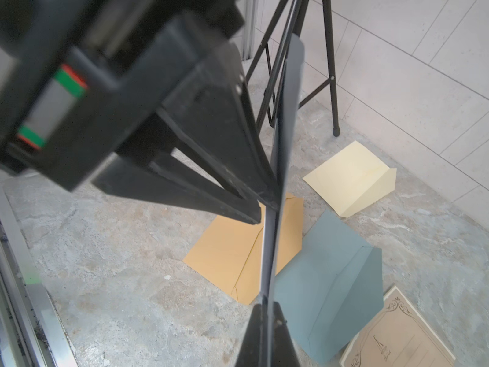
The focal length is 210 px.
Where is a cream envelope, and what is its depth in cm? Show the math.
Location: (354, 179)
Edges: (336, 154), (371, 204)
Apparent size = sqrt((371 - 336)^2 + (204 - 154)^2) = 61 px
True size ≈ 14.1 cm
Depth = focal length * true size / apparent size = 210 * 14.1 / 61 = 48.5 cm
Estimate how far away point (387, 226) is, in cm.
44.0
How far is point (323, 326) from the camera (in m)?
0.320
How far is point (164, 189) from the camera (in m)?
0.095
